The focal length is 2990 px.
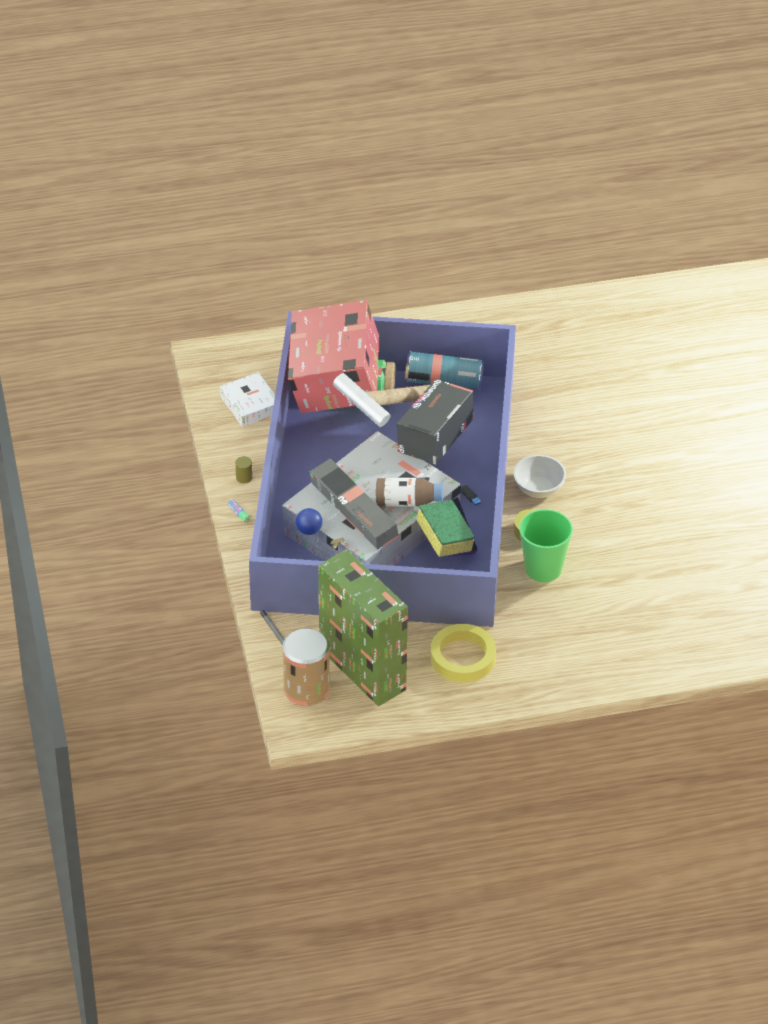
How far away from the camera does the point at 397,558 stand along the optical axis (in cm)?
498.3

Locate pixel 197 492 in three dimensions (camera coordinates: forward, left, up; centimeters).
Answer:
(632.1, 39.4, 4.1)

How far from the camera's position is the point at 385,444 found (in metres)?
5.088

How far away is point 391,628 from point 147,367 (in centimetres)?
205.4

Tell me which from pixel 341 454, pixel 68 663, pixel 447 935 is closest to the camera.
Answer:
pixel 341 454

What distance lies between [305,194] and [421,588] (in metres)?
2.330

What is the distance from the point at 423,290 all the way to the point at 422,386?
1619 mm

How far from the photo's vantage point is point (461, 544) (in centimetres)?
491.0

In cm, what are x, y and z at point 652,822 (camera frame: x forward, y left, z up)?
(572.1, -51.3, -59.4)

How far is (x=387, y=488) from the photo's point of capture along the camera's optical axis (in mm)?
4952

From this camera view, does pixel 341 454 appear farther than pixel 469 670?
Yes

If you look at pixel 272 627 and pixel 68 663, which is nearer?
pixel 272 627

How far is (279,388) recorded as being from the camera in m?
5.111

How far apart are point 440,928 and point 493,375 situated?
1.046 m

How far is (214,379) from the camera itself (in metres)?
5.299

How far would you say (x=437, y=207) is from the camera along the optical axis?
6.965 metres

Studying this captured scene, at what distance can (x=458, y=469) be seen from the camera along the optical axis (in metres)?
5.144
